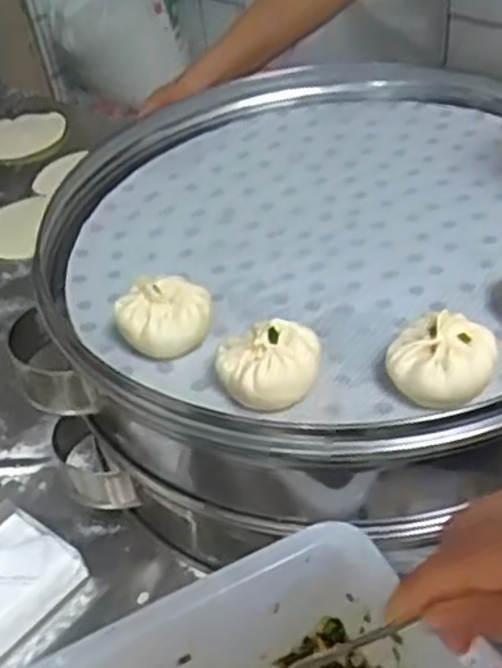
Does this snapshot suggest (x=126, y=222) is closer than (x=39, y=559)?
No

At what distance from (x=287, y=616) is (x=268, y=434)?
13.7 centimetres

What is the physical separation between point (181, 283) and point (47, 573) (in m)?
0.247

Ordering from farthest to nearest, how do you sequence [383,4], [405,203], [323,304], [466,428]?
[383,4]
[405,203]
[323,304]
[466,428]

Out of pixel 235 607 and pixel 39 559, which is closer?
pixel 235 607

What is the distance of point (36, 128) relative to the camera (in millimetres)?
1192

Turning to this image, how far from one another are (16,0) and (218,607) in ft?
6.218

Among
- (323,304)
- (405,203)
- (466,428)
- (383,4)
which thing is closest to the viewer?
(466,428)

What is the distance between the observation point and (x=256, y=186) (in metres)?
0.718

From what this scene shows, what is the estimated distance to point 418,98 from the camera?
803 mm

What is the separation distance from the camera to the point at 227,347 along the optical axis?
1.739 feet

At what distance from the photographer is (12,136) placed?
118.7 centimetres

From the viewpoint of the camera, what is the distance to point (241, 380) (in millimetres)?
518

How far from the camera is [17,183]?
108.4 centimetres

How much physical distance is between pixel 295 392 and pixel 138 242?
0.240 metres

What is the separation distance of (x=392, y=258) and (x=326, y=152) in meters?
0.172

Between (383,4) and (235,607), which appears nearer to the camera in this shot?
(235,607)

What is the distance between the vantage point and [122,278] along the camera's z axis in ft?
2.157

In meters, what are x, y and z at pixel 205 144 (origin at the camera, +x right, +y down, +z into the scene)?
(-0.041, -0.178, 0.780)

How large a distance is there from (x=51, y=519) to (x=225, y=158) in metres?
0.357

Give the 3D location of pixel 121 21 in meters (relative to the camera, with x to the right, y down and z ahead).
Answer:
(-0.289, -0.705, 1.914)

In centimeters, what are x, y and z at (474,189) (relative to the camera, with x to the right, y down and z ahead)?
(19.7, -12.6, 70.2)

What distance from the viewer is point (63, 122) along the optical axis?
3.947 feet
